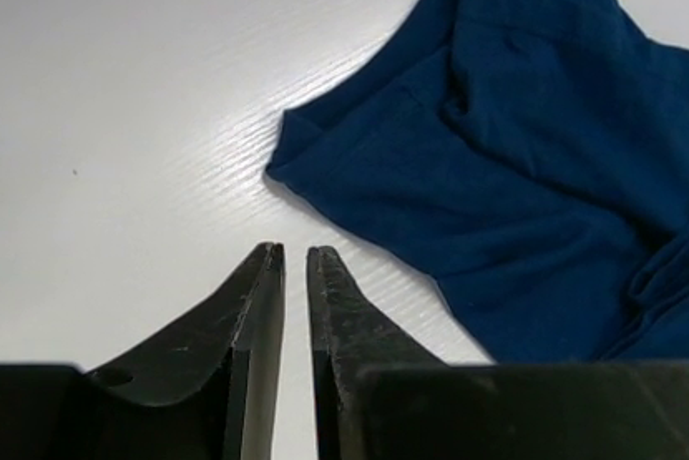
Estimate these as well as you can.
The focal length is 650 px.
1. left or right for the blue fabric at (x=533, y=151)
right
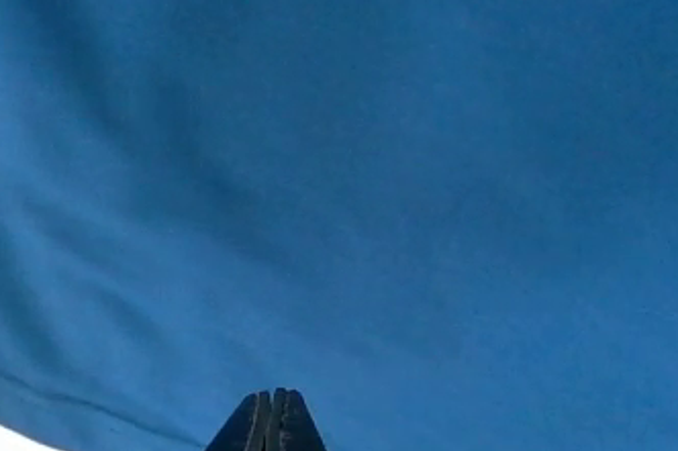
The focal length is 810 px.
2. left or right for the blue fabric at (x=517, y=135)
right
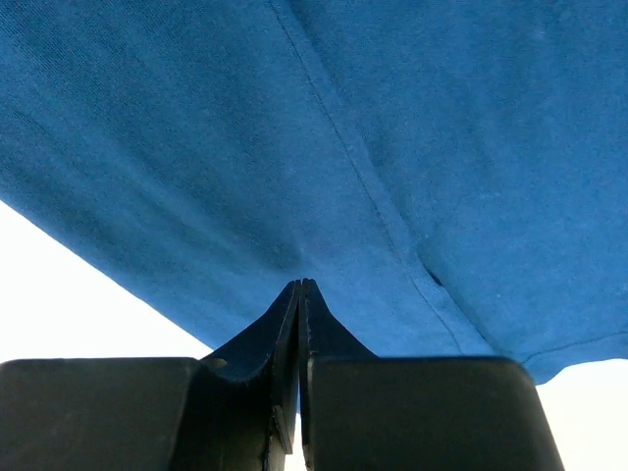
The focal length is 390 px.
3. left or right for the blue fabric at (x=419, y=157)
right
